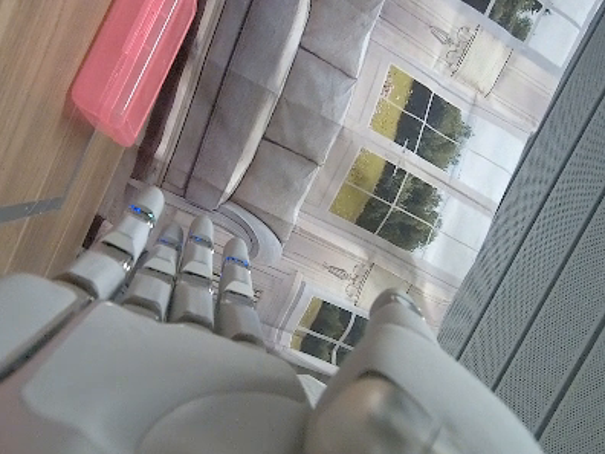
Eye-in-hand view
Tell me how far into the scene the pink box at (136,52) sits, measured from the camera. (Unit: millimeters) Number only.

336

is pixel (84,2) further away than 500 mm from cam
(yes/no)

No

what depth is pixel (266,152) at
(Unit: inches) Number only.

31.3

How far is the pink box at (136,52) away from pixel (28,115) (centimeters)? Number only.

12.3

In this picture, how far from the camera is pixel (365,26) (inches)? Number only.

32.4

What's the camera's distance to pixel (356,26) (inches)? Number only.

32.0

